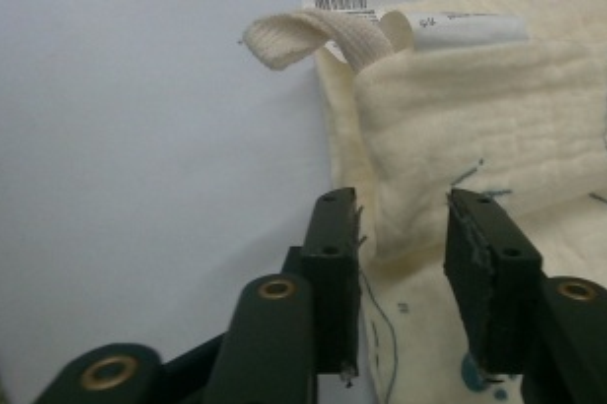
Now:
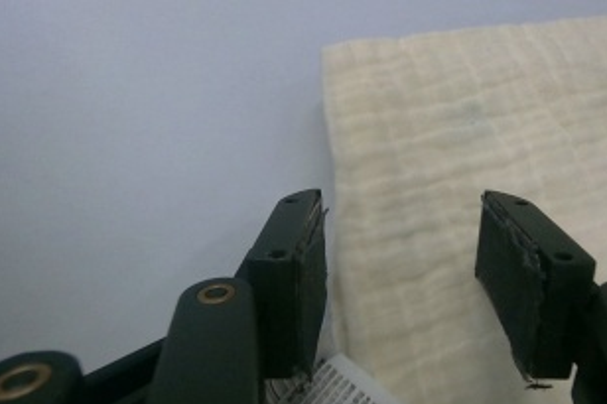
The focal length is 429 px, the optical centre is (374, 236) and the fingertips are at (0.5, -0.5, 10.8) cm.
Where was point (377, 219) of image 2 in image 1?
[357, 127]
